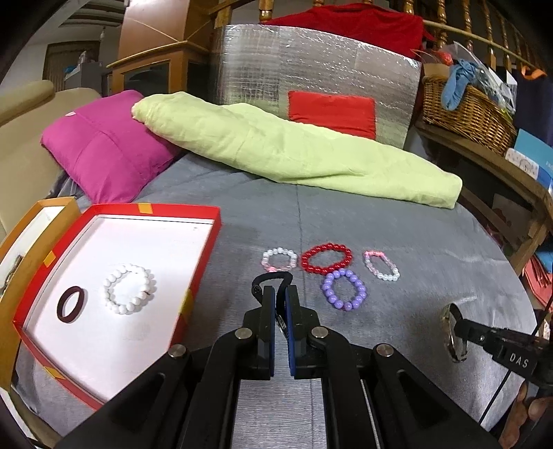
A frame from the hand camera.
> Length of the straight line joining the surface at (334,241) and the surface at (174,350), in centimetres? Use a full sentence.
As the crow flies, the surface at (334,241) to the surface at (174,350) is 26.8 centimetres.
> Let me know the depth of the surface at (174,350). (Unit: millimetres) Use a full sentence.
Looking through the camera, the surface at (174,350) is about 65 millimetres away.
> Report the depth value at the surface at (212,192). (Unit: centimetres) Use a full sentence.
The distance from the camera to the surface at (212,192) is 37.9 centimetres.
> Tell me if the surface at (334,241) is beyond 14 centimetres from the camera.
Yes
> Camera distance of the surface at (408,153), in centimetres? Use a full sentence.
The surface at (408,153) lies at roughly 49.4 centimetres from the camera.
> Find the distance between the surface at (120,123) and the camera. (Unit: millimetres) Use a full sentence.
Relative to the camera, the surface at (120,123) sits at a depth of 340 millimetres.
